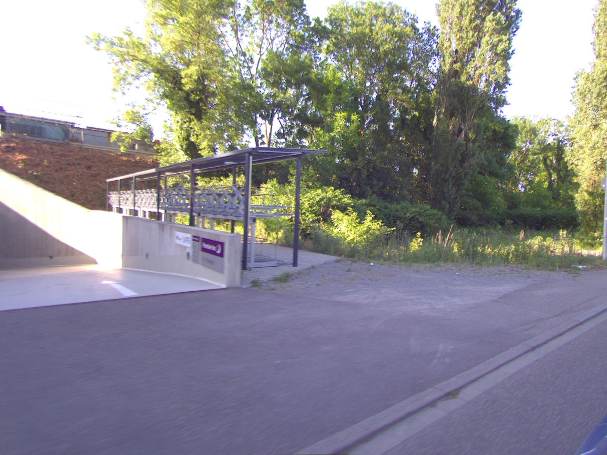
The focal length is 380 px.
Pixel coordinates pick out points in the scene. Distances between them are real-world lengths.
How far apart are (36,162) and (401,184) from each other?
28.9 metres

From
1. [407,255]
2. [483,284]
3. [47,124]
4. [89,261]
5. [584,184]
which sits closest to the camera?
[483,284]

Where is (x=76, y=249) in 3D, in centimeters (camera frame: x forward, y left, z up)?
(2186, 1276, -119)

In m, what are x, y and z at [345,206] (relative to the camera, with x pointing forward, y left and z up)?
(24.20, -2.72, 1.28)

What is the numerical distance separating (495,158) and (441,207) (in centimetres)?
1708

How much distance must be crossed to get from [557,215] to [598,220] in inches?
888

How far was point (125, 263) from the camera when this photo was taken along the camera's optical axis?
15.2 metres

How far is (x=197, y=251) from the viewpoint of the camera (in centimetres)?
858

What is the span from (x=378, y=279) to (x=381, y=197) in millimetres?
21634

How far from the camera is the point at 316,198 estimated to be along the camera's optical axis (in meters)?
22.6

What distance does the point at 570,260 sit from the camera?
12512 mm

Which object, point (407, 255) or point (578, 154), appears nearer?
point (407, 255)

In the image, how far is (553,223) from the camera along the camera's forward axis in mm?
46558

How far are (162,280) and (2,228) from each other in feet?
67.2

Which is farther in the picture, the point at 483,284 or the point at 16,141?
the point at 16,141

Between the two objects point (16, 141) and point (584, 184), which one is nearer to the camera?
point (584, 184)

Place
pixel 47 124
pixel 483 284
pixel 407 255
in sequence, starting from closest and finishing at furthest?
pixel 483 284
pixel 407 255
pixel 47 124

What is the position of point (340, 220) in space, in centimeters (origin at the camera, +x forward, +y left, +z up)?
(2137, -211, 40)

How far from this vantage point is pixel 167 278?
8676 mm

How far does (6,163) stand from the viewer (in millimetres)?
26932

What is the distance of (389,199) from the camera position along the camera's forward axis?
33953 mm

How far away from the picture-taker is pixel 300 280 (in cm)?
825

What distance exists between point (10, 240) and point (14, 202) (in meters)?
2.19
